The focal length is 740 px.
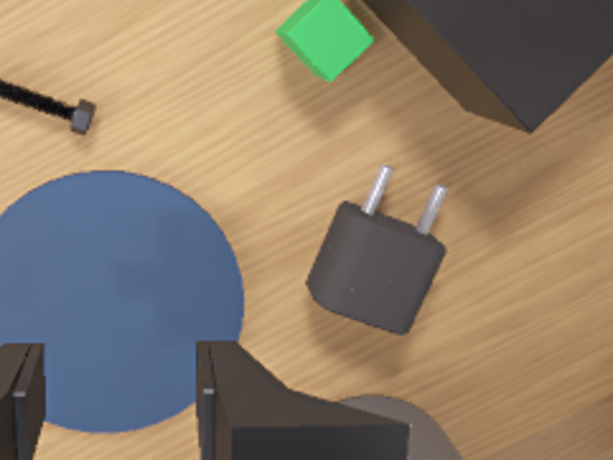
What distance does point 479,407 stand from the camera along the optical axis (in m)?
0.28

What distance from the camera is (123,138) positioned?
0.743ft

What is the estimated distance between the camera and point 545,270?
0.27m

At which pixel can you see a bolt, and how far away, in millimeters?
(39, 102), 211 millimeters

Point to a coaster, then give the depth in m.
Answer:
(105, 296), 0.237 m

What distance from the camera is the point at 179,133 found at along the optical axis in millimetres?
230

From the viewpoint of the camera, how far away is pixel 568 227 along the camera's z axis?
0.876 ft

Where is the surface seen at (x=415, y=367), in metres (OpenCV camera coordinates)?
(0.037, 0.047, 0.272)

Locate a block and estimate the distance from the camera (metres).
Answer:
(324, 36), 0.208 metres

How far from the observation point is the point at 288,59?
9.04 inches

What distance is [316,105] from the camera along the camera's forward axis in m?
0.24

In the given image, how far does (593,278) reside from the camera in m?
0.28

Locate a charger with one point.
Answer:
(377, 260)
